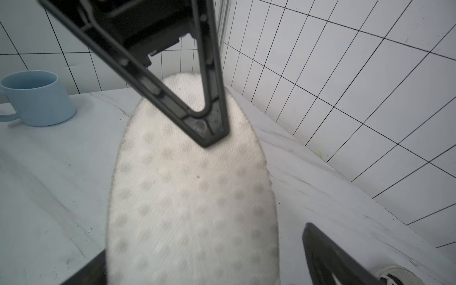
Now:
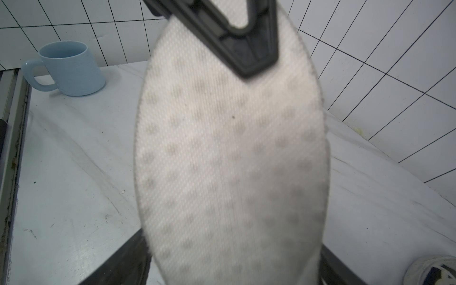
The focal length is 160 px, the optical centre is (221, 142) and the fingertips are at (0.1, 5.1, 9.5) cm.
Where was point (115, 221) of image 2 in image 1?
[78, 266]
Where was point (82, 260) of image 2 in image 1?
out of view
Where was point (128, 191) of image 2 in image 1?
[96, 229]
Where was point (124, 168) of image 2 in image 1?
[91, 204]
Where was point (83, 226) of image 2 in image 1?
[39, 275]
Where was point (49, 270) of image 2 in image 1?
out of view
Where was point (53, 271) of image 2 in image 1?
out of view
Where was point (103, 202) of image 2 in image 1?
[65, 245]
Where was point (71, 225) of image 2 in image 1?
[24, 277]
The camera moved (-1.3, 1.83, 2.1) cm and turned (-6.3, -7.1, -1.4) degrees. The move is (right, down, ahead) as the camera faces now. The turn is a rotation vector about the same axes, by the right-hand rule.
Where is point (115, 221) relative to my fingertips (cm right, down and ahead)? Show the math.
In image 1: (78, 266)
Lens distortion: small
Without the rotation = (78, 266) rotated by (6.3, 7.1, 1.4) degrees = (116, 228)
Parallax in y = 228 - 221 = 7 px, too small to triangulate
Estimated depth ~ 24.0 cm
Right of the camera ~ -15.9 cm
Down from the camera ~ 11.2 cm
Offset = (right, down, depth) - fingertips = (-15.9, 11.2, 24.0) - (0.1, 5.1, 9.5) = (-16.0, 6.1, 14.5) cm
Between the fingers? no
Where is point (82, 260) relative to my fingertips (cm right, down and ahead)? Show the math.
In image 1: out of view, so can't triangulate
Estimated depth ~ 20.8 cm
Right of the camera ~ -18.2 cm
Down from the camera ~ 14.4 cm
Offset = (right, down, depth) - fingertips = (-18.2, 14.4, 20.8) - (0.1, 5.1, 9.5) = (-18.3, 9.3, 11.3) cm
Between the fingers? no
